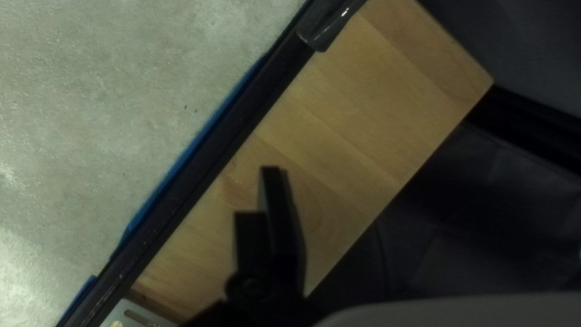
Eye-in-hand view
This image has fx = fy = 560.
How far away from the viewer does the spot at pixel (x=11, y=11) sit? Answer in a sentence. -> From the lens, the spot at pixel (x=11, y=11) is about 0.306 m away.
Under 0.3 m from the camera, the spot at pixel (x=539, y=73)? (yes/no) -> no
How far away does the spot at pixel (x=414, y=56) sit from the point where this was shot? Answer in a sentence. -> The distance between the lens and the spot at pixel (x=414, y=56) is 0.407 m.
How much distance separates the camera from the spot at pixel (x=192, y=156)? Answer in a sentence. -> The camera is separated from the spot at pixel (x=192, y=156) by 0.372 m.
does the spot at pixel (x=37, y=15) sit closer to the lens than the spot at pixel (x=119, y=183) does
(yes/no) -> yes
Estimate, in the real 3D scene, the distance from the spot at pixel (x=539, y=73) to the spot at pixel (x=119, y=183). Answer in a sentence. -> The distance of the spot at pixel (x=539, y=73) from the spot at pixel (x=119, y=183) is about 0.289 m.
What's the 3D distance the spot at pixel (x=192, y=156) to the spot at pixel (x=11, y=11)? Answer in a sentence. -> From the spot at pixel (x=192, y=156) to the spot at pixel (x=11, y=11) it is 0.144 m.
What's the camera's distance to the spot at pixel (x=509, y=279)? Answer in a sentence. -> The spot at pixel (x=509, y=279) appears at a camera distance of 1.621 m.
